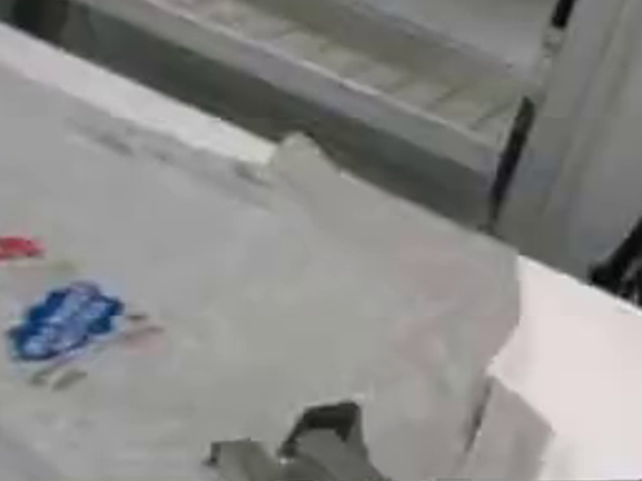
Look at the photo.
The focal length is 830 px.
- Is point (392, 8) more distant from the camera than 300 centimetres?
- no
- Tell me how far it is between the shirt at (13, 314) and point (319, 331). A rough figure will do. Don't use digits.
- thirteen centimetres
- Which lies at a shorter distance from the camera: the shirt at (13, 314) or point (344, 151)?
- the shirt at (13, 314)
